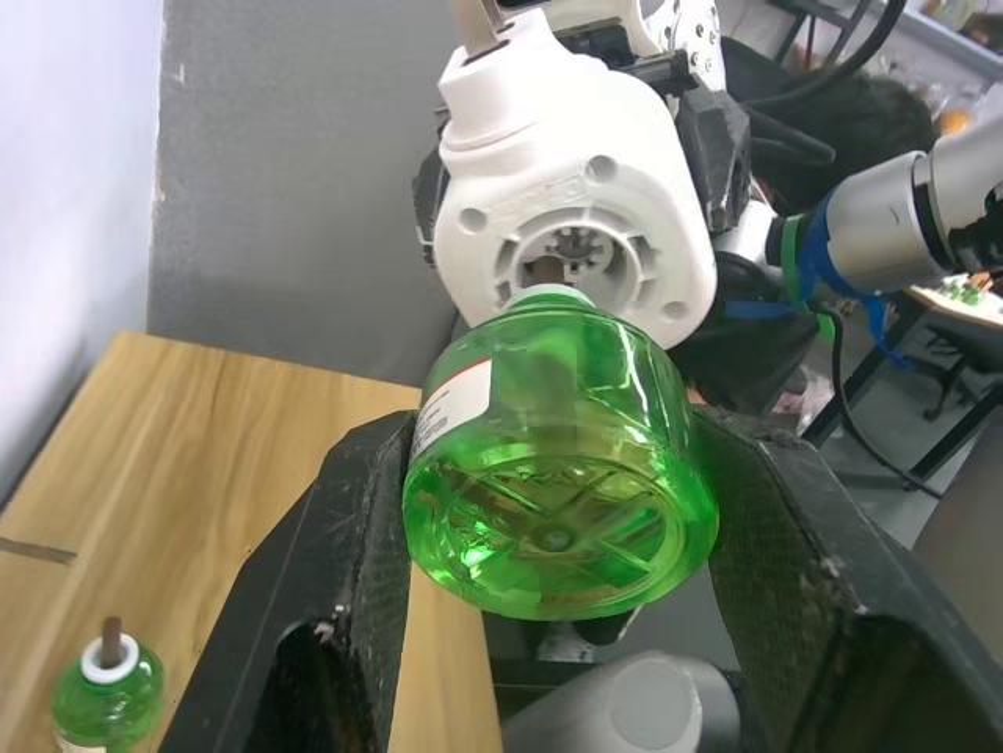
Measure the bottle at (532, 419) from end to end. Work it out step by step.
Actual span: about 4.8 cm
Opposite edges: (503, 312), (587, 616)
Span in the image = sqrt((587 - 503)^2 + (616 - 312)^2) = 315 px
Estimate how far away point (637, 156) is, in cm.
10.6
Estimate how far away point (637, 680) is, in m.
0.422
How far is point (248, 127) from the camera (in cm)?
65.8
